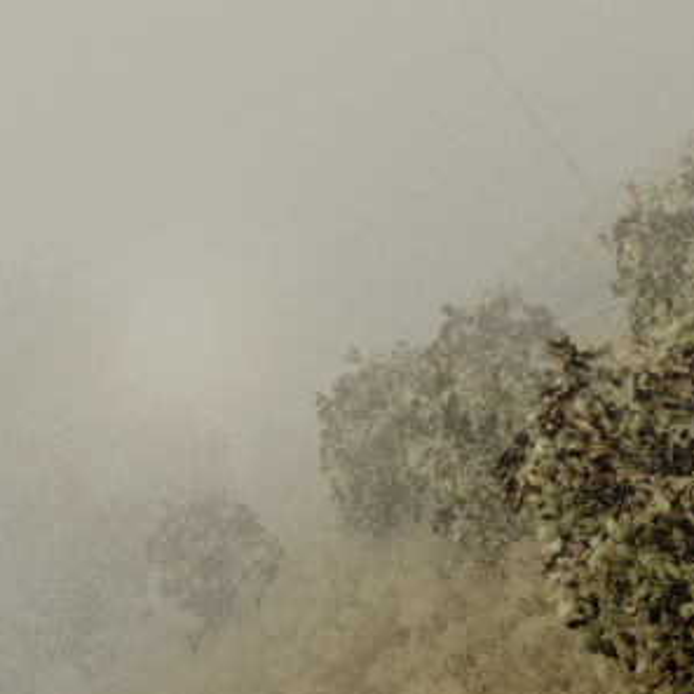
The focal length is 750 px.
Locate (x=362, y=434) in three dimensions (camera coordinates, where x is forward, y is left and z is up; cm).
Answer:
(1424, -25, -161)

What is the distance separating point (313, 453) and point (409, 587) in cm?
3137

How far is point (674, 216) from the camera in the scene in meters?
10.1

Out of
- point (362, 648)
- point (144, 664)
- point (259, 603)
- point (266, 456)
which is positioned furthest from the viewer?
point (266, 456)

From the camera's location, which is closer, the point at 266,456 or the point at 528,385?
the point at 528,385

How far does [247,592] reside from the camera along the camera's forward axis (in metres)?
21.7

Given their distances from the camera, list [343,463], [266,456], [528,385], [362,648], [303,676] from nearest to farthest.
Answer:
[528,385] < [362,648] < [303,676] < [343,463] < [266,456]

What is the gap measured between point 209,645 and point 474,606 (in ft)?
34.4

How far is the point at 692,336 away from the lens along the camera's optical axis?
485 cm

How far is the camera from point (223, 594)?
69.2ft

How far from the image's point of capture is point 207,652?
19.1 metres

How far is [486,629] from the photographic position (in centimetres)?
911

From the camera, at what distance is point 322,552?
2012 centimetres

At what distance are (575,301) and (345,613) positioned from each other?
14620mm

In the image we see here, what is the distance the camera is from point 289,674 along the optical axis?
43.1 feet

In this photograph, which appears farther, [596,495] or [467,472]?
[467,472]

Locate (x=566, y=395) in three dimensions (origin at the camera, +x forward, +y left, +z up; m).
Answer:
(5.32, -1.51, -0.32)

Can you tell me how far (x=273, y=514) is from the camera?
33.7 metres

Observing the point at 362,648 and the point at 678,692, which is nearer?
the point at 678,692

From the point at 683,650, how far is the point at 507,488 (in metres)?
1.53

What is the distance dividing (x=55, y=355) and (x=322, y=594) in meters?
25.6

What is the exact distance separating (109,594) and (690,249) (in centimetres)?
2244
